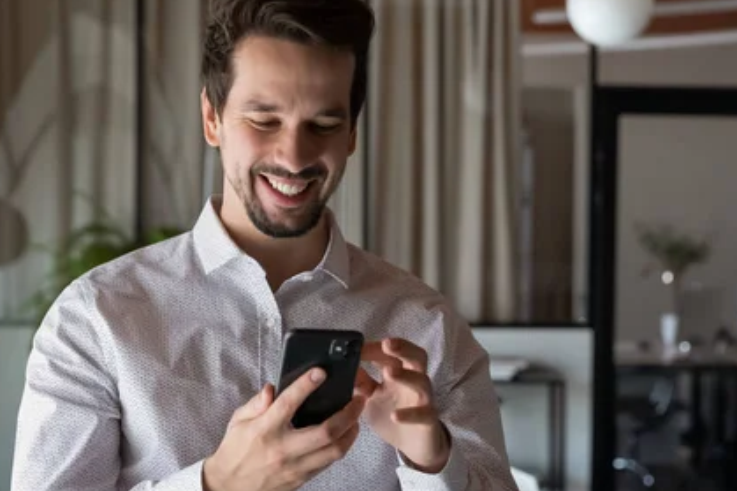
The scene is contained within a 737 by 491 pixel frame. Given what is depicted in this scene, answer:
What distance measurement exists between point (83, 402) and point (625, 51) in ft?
16.5

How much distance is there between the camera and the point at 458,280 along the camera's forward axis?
6.27m

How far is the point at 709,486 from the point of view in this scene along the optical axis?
22.6 ft

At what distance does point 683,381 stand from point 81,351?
5526 mm

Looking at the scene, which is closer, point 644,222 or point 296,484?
point 296,484

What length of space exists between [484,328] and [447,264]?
316 mm

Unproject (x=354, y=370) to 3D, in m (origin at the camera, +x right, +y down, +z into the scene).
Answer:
(-0.01, 0.12, 1.41)

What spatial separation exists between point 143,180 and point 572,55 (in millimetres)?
1917

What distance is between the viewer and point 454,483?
1.51m

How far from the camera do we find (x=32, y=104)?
610 cm

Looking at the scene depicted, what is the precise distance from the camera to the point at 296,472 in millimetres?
1373

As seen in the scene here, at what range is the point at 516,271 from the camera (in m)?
6.31

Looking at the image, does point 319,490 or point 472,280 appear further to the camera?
point 472,280

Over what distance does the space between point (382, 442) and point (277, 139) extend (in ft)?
1.18

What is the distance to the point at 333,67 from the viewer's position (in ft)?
5.20

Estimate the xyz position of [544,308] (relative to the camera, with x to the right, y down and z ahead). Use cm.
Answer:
(77, 28, 632)

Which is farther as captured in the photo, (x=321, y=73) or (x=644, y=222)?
(x=644, y=222)

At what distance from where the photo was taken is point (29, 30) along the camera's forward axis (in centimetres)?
609

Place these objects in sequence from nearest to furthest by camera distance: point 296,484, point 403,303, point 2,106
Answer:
point 296,484
point 403,303
point 2,106

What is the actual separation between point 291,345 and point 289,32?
378 mm

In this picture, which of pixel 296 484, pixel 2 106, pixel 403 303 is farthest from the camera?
pixel 2 106

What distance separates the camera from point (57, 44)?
6089mm

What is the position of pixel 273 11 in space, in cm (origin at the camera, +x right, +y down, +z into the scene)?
(-10, -25, 158)
